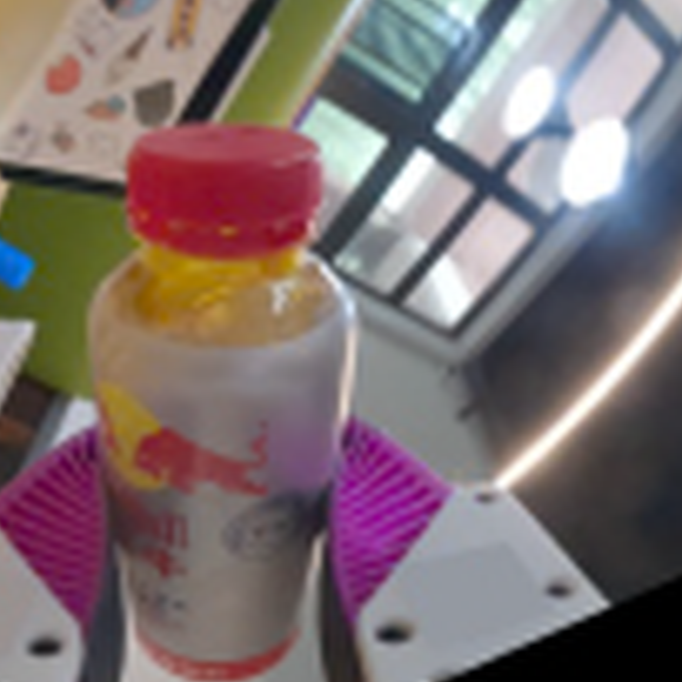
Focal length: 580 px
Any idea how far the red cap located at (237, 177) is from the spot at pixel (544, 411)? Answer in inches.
It comes to 127.8 in.

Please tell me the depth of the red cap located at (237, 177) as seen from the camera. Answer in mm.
78 mm, roughly.

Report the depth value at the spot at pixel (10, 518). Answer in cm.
The depth is 9.3 cm.

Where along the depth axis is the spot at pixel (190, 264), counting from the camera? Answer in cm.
Its depth is about 8.6 cm.

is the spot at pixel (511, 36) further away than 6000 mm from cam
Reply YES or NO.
NO

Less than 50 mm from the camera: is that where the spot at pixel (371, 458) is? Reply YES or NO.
NO

